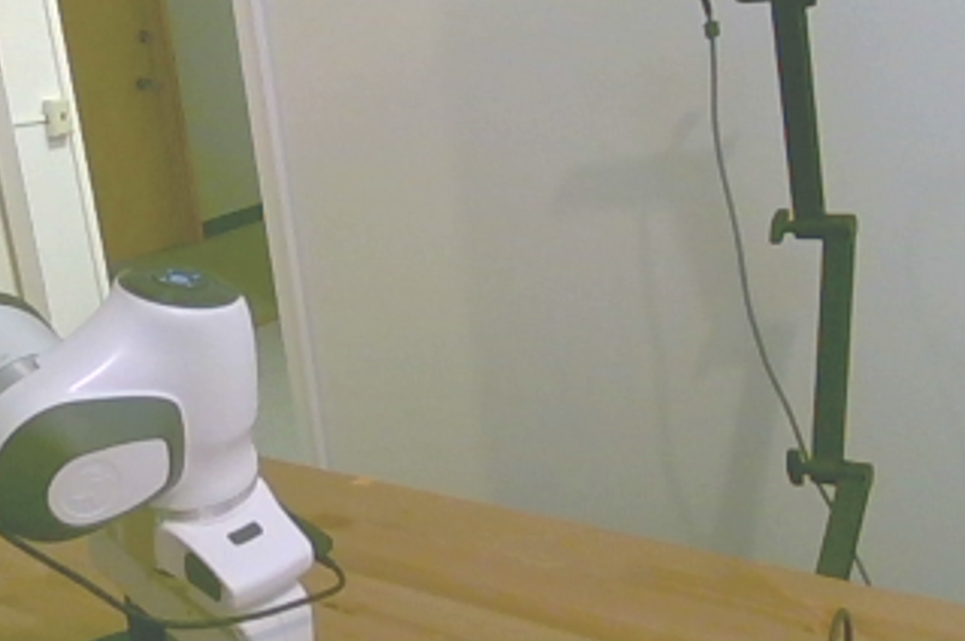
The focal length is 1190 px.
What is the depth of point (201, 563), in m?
0.688
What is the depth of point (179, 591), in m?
0.755
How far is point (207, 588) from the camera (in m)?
0.692
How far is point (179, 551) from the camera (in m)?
0.697
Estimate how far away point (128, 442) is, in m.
0.623
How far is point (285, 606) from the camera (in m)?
0.702
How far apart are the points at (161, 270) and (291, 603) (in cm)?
21.1
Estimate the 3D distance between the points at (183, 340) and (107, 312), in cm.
4.6
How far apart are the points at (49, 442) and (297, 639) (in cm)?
20.4
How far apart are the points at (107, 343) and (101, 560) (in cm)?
24.4
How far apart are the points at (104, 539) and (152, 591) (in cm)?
5.7
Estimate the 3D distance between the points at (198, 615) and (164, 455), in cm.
14.9
